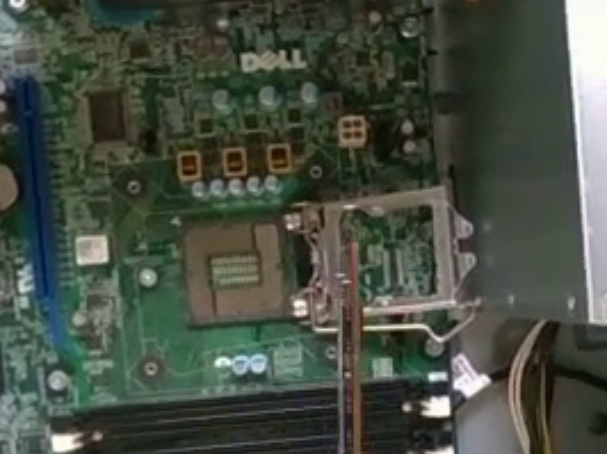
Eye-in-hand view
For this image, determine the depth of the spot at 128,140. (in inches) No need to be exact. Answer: It's about 15 inches away.
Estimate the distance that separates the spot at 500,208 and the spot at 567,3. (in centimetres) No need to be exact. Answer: Roughly 9 centimetres.
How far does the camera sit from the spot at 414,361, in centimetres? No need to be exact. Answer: Roughly 38 centimetres from the viewpoint.
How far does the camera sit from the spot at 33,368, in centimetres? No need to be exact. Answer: That's 37 centimetres.
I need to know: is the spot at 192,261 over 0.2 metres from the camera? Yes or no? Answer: yes
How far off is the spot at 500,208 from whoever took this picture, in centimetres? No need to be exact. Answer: Maybe 32 centimetres.
